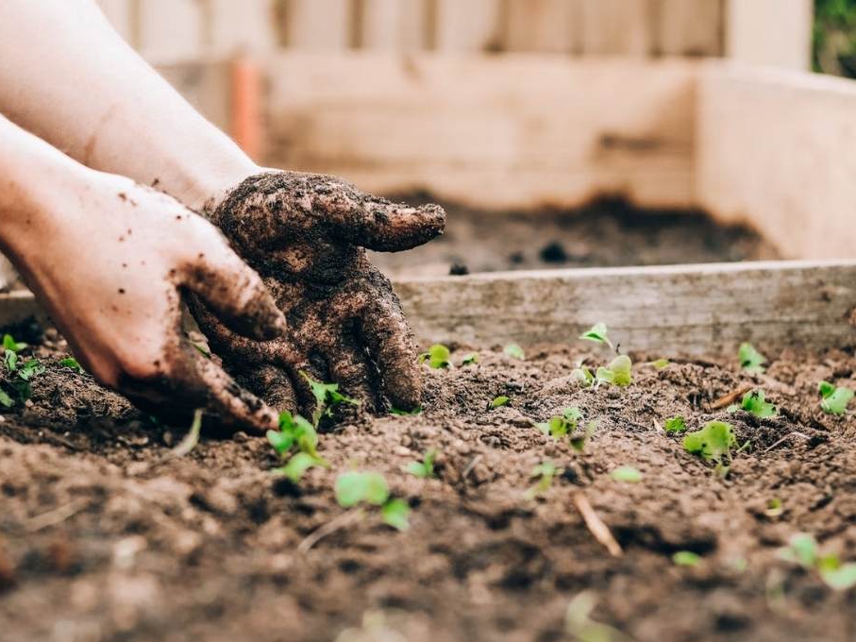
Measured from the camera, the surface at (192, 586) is 77.8cm away.
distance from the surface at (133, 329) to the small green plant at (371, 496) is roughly 17.9cm
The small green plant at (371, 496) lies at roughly 84.1cm from the camera.
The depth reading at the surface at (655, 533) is 84.3cm.
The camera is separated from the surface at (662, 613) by 77.1cm.
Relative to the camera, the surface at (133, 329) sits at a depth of 94.5cm.
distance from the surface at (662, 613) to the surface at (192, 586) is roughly 20.4cm
